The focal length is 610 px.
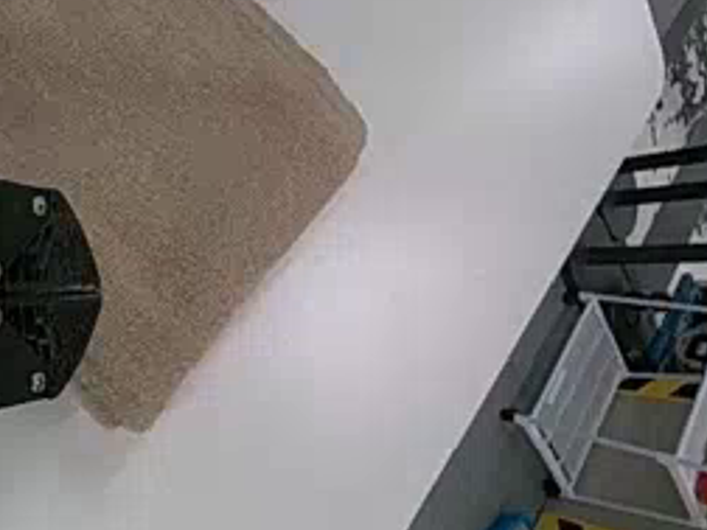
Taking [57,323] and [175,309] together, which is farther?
[175,309]

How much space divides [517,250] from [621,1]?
304mm

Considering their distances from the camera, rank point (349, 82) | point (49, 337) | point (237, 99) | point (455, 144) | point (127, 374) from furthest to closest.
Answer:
1. point (455, 144)
2. point (349, 82)
3. point (237, 99)
4. point (127, 374)
5. point (49, 337)

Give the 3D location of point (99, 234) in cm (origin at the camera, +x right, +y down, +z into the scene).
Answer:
(-9.8, -1.2, 22.7)

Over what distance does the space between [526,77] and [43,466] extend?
43.8 cm

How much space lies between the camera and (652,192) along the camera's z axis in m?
2.299

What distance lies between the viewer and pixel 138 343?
9.19 inches

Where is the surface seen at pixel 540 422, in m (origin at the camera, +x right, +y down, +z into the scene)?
(0.570, 0.488, 1.914)

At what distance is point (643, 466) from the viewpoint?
2.012m

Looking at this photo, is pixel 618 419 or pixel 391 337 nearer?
pixel 391 337

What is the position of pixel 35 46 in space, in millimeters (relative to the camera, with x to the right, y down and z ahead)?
(-118, -81, 219)

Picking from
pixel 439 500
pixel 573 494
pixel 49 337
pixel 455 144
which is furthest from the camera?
pixel 573 494

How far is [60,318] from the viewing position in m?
0.172

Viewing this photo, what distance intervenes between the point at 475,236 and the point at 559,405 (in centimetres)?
169.9

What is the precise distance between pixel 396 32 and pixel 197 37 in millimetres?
180

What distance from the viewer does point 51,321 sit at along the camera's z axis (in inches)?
6.62

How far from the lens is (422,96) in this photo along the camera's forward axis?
0.413 meters

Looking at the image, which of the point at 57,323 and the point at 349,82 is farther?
the point at 349,82

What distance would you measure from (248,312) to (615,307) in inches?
92.09

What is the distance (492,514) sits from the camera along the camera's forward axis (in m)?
1.888

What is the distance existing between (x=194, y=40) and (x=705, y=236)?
3319 mm

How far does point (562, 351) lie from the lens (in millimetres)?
2144

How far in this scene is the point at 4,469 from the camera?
0.763 ft
